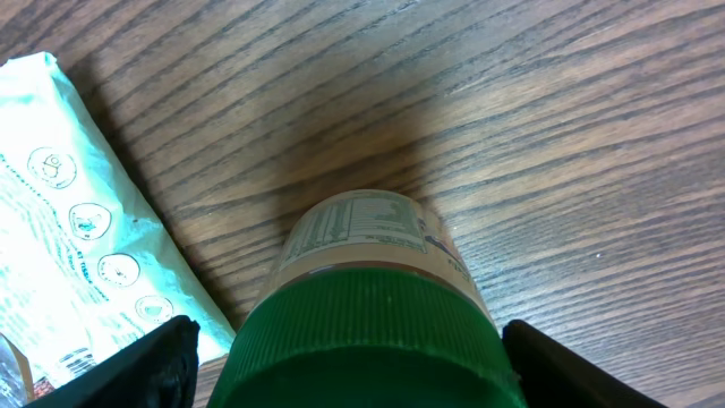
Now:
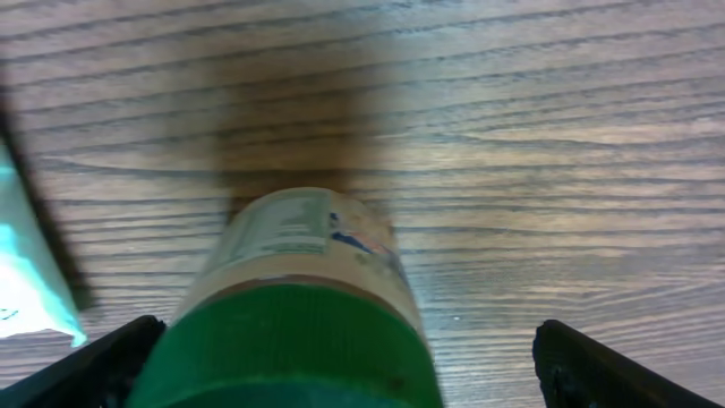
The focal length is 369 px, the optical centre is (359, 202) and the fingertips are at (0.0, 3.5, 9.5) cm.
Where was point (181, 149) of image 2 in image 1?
[282, 165]
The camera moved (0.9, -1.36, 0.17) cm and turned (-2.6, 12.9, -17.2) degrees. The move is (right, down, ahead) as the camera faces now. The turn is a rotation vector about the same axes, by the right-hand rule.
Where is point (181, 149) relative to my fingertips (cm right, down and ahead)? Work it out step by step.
Match in image 1: (282, 165)
Lens distortion: small
Corrected for the turn = (282, 165) rotated by (2.6, -12.9, 17.2) degrees = (209, 109)
Disparity in y = 109 − 149 = -40 px
Pixels from centre = 109 − 202 = -93 px
Depth = (focal length × move down − pixels from centre × move ahead) ÷ disparity = (369 × (-1.36) − (-93) × 0.17) ÷ (-40) = (-501.84 − (-15.81)) ÷ (-40) = -486.03 ÷ (-40) = 12.2 cm
Right of the camera = (x − centre x) × depth ÷ focal length = (181 − 359) × 12.2 ÷ 369 = -5.9 cm
Down from the camera = (y − centre y) × depth ÷ focal length = (149 − 202) × 12.2 ÷ 369 = -1.8 cm
From the fingertips = (right, down, depth) − fingertips = (-5.9, -1.8, 12.2) − (0.0, 3.5, 9.5) = (-5.9, -5.3, 2.7) cm
Between the fingers? no
